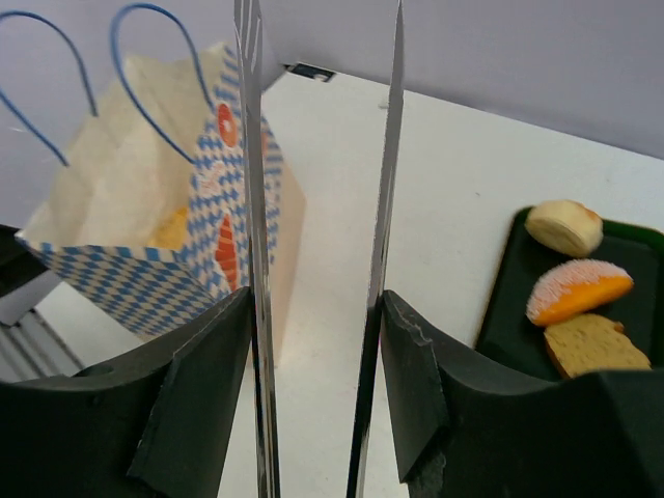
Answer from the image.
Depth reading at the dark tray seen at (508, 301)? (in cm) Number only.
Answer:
49.4
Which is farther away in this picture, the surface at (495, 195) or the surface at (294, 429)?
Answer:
surface at (495, 195)
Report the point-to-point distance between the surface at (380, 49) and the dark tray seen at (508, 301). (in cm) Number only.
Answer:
51.0
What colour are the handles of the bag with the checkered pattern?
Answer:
Blue
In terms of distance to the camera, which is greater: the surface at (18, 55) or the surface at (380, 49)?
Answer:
surface at (380, 49)
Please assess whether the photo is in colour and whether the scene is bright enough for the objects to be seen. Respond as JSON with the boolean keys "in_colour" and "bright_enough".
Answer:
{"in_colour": true, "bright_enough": true}
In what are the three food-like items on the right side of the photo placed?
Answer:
The three food-like items are in a dark tray.
